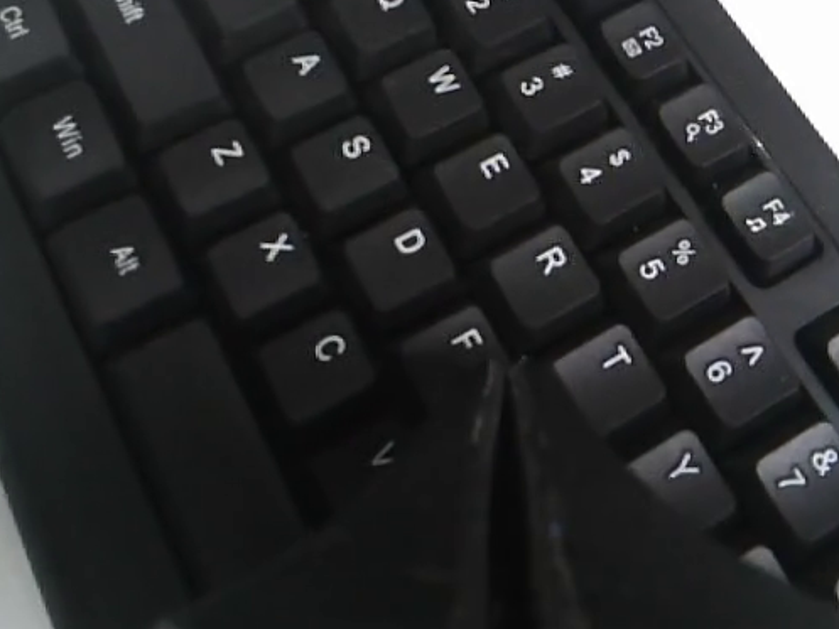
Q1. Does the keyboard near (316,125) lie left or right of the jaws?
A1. left

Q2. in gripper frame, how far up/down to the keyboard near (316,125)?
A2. up: 4.1 cm

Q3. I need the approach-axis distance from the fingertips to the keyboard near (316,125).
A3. 3.9 cm

